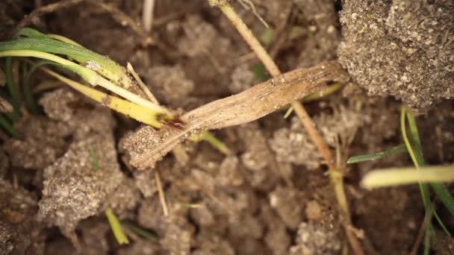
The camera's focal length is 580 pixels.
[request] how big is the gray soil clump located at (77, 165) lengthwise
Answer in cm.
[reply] It's about 2.9 cm long.
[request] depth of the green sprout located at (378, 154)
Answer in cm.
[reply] 10.3 cm.
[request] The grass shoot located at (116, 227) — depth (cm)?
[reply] 11.8 cm from the camera.
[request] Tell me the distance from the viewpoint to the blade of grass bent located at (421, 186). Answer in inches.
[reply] It's 4.2 in away.
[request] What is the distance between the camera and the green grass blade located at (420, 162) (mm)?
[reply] The green grass blade located at (420, 162) sits about 106 mm away.
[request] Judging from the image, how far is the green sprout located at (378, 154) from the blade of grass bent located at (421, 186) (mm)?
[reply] Roughly 11 mm in a straight line.
